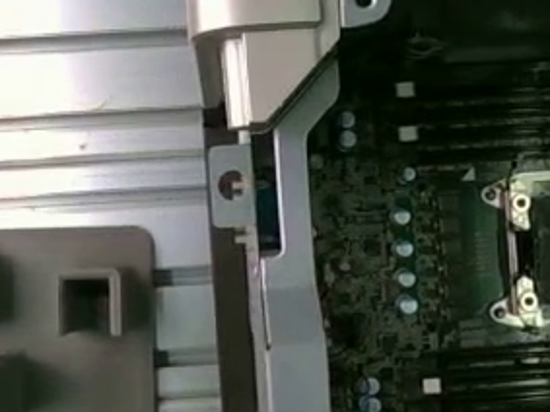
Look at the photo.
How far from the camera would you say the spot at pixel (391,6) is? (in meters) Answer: 0.225
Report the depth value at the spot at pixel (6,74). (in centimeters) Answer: 38.0
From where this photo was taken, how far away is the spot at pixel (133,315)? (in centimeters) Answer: 37.2
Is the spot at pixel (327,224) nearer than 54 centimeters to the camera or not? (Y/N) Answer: Y.
